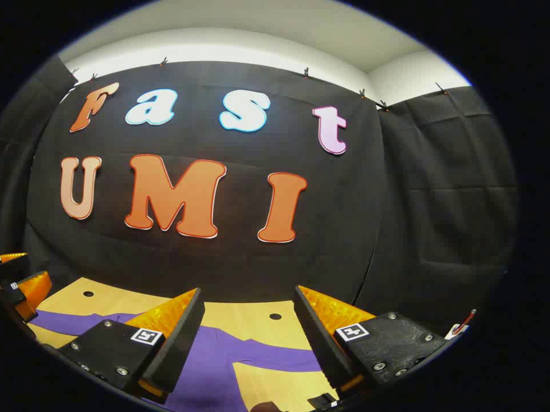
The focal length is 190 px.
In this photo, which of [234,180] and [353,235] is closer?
[234,180]

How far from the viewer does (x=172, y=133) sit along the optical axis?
51.8cm

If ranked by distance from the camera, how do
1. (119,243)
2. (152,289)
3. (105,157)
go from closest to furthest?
(105,157) → (119,243) → (152,289)

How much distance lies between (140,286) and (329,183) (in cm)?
95.9

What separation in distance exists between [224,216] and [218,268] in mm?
243

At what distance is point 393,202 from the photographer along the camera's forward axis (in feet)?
2.656

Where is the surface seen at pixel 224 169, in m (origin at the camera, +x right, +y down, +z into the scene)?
(-0.166, -0.140, 0.590)

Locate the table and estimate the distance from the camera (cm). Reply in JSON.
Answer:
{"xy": [242, 317], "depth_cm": 60.1}

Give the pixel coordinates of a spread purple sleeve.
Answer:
(271, 360)

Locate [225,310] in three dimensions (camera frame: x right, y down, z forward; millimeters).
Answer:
(-188, 497, 636)

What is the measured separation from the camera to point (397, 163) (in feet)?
2.531

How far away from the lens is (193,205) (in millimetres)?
573

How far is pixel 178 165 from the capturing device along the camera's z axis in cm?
53.6

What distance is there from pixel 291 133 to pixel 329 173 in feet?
0.781

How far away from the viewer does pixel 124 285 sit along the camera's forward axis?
53.6cm

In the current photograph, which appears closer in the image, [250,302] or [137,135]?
[137,135]

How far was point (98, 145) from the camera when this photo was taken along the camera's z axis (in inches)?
16.35

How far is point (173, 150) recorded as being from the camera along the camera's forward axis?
1.720ft

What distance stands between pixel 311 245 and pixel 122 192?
30.74 inches
